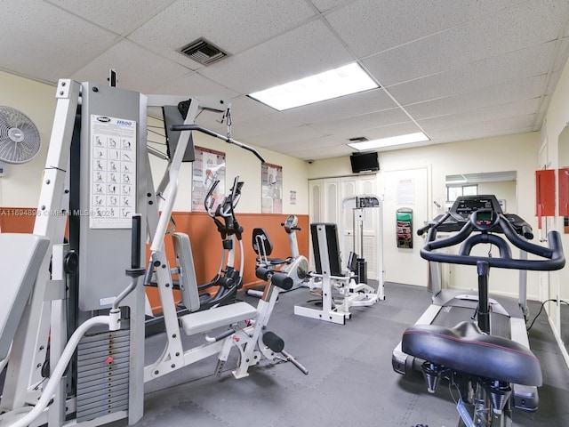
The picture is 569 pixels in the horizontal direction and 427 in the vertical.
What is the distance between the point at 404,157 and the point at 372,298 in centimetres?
275

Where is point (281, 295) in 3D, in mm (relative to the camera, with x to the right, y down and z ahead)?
(-49, 1302, 4625)

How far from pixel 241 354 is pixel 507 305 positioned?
293 cm

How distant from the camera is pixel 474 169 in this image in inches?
185

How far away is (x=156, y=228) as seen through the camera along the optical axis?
5.97 feet

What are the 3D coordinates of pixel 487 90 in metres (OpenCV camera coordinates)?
(2.02, -1.22, 2.90)

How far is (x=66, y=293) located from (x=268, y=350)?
1.46m

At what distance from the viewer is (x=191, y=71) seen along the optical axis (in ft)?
8.28

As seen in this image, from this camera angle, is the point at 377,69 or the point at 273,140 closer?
the point at 377,69

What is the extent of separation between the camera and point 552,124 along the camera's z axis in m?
3.02

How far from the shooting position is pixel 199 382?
216cm

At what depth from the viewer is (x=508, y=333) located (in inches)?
98.6

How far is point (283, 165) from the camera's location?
586 centimetres

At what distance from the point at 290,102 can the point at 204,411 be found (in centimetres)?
295

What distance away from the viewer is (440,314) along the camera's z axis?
120 inches

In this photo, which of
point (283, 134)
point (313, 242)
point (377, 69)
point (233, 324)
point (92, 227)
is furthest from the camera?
point (283, 134)

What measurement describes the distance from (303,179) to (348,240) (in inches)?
65.3

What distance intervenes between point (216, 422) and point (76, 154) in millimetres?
1751

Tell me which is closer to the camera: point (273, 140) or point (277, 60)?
point (277, 60)

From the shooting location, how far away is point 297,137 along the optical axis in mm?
4656

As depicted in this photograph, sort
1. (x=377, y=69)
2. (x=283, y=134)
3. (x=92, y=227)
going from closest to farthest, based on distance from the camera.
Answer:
(x=92, y=227), (x=377, y=69), (x=283, y=134)

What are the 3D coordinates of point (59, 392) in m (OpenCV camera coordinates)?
(-1.16, 0.92, 1.50)

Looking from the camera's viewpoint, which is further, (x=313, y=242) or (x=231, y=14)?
(x=313, y=242)
